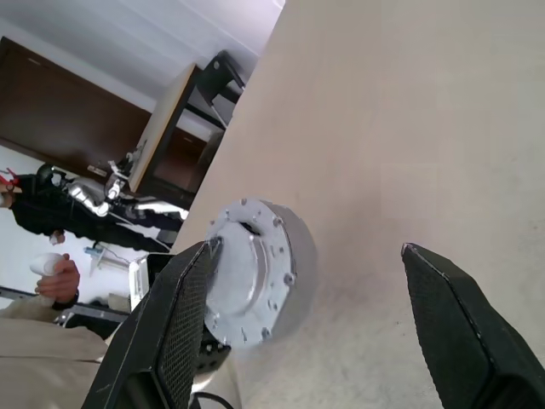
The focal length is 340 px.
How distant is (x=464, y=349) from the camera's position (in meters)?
0.07

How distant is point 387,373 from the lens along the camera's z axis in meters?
0.20

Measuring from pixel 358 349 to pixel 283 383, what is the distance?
6.9 centimetres

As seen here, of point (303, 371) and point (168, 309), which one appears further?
point (303, 371)

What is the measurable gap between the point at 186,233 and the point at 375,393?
469 millimetres

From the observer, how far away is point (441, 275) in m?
0.08

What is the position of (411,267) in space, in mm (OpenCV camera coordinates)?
(43, 19, 99)

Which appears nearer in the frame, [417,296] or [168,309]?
[168,309]

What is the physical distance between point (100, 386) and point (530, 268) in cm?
18.4

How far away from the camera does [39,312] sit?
832mm

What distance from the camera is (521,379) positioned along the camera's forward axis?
2.38 inches

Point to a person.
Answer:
(52,280)

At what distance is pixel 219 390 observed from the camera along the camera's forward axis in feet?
1.03

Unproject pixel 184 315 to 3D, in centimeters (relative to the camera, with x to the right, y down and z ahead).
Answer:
(-1.9, 2.6, 7.8)

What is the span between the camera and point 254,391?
27.1cm

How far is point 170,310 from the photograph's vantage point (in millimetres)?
73

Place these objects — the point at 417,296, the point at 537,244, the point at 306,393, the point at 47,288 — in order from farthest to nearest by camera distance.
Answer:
the point at 47,288
the point at 306,393
the point at 537,244
the point at 417,296
